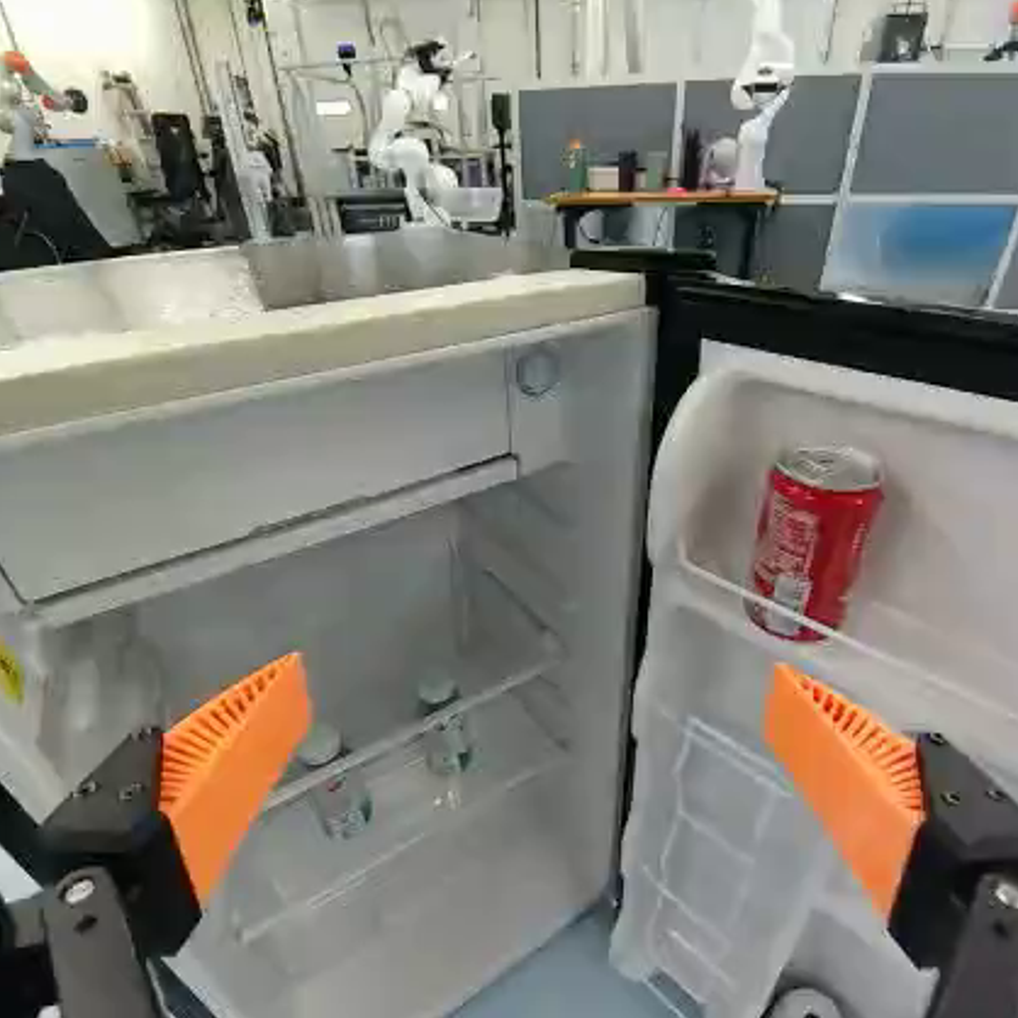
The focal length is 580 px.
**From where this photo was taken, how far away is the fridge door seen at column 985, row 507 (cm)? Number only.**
28.6

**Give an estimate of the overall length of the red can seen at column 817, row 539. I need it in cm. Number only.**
10.7

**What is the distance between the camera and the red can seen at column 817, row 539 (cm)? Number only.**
29.8

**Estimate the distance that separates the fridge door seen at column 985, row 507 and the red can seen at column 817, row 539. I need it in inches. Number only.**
3.2

